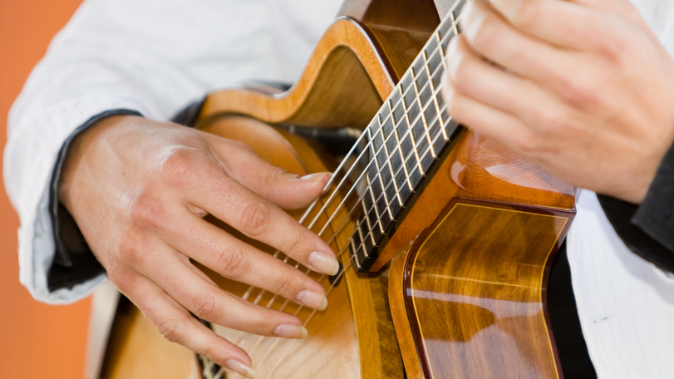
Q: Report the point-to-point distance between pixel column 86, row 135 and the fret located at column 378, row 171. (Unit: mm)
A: roughly 283 mm
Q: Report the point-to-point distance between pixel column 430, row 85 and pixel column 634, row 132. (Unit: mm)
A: roughly 116 mm
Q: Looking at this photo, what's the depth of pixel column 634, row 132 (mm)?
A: roughly 404 mm
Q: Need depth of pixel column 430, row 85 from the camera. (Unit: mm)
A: roughly 476 mm
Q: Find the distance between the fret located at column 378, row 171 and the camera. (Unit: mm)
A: roughly 531 mm
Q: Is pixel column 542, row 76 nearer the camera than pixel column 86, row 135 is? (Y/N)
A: Y
